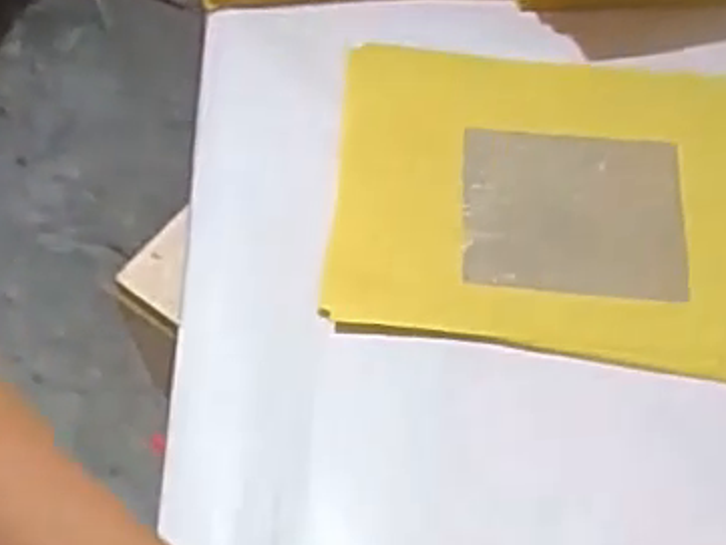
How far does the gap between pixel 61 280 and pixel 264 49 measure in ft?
3.503

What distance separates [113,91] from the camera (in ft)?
5.643

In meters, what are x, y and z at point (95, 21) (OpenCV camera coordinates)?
(-0.418, -0.392, 1.784)

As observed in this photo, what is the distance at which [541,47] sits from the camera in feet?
1.989

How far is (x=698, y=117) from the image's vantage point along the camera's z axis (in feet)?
1.841

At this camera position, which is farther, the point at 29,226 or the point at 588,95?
the point at 29,226

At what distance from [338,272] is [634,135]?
6.46 inches

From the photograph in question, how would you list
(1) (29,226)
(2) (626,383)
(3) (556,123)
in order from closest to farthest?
(2) (626,383)
(3) (556,123)
(1) (29,226)

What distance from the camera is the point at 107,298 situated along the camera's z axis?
159.1cm

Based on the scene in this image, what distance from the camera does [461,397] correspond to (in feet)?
1.769

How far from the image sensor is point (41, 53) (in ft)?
5.819

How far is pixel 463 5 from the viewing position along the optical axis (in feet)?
2.008

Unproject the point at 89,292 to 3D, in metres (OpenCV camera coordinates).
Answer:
(-0.387, 0.029, 1.597)

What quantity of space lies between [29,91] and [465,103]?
130.7cm

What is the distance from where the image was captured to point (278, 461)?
0.581 meters

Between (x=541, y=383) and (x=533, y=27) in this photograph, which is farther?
(x=533, y=27)

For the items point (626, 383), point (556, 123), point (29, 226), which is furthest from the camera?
point (29, 226)

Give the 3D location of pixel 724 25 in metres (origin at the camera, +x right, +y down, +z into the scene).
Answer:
(0.198, -0.135, 0.623)

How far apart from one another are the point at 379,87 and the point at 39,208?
1138 millimetres

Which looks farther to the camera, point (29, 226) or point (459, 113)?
point (29, 226)

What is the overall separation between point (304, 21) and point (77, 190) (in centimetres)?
108.9

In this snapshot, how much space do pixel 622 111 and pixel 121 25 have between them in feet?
4.286

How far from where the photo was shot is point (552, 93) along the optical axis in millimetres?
576
